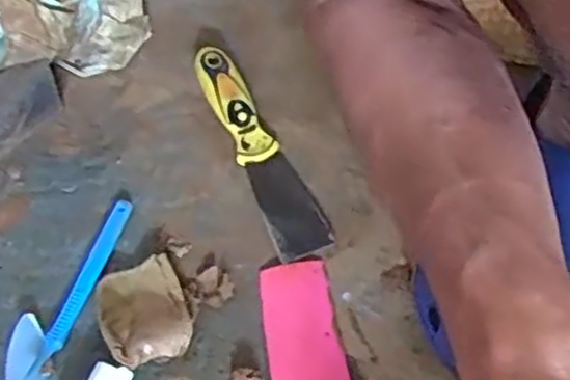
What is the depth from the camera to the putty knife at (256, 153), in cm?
55.4
